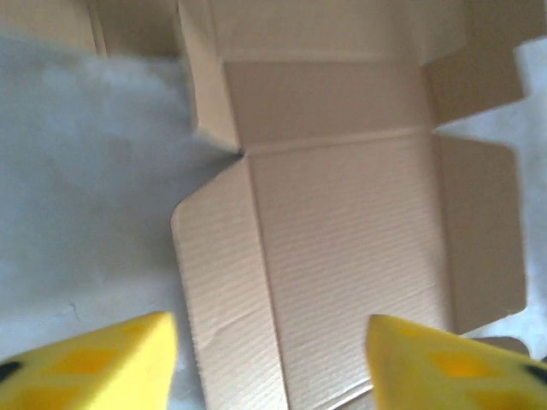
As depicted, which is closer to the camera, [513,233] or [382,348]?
[382,348]

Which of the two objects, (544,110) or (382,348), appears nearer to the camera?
(382,348)

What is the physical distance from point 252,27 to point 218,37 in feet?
0.07

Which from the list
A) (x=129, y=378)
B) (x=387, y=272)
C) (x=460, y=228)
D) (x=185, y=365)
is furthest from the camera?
(x=460, y=228)

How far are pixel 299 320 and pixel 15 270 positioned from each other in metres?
0.14

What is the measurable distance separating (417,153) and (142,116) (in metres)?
0.18

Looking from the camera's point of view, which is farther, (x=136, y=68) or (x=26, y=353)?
(x=136, y=68)

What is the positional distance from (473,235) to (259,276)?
173mm

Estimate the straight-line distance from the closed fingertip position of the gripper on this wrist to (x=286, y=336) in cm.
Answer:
9.7

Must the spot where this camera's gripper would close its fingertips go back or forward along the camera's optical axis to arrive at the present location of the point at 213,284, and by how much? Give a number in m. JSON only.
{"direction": "forward", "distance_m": 0.072}

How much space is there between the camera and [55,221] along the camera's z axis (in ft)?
0.45

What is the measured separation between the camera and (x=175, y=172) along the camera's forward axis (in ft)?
0.52

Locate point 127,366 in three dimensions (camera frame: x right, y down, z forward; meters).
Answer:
(-0.027, 0.031, 0.065)

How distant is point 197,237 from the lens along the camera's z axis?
16.2 centimetres

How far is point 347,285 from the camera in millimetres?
201

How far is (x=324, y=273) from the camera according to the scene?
194 mm

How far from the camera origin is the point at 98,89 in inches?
5.69

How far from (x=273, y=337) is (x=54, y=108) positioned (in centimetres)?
15.0

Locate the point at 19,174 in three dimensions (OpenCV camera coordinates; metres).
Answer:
(-0.099, -0.013, 0.132)

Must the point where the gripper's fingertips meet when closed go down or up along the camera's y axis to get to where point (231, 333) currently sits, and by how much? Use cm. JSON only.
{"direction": "down", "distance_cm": 2.9}

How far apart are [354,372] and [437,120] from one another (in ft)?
0.59

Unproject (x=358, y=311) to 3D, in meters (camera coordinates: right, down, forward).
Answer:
(0.055, 0.063, 0.205)

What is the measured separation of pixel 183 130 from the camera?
0.525 ft

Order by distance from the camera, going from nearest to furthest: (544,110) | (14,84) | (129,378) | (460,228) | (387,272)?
(129,378) → (14,84) → (387,272) → (460,228) → (544,110)

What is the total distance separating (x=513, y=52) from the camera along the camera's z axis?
0.22 m

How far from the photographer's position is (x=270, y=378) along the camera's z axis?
179 mm

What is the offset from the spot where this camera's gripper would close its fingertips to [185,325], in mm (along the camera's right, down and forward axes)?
(-40, 21, 66)
